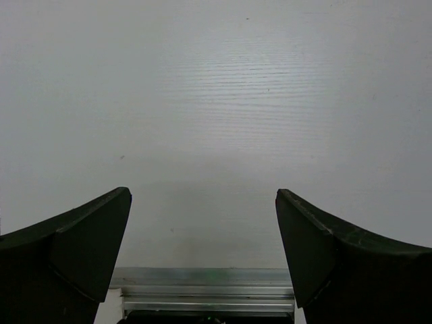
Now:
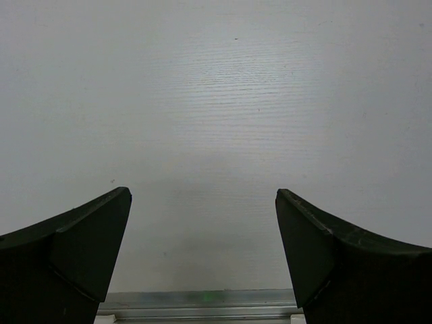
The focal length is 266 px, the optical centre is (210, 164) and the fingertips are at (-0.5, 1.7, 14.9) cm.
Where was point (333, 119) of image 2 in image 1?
[343, 100]
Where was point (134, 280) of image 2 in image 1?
[140, 257]
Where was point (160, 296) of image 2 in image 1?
[165, 273]
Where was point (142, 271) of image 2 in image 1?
[148, 248]
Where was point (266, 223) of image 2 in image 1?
[270, 213]
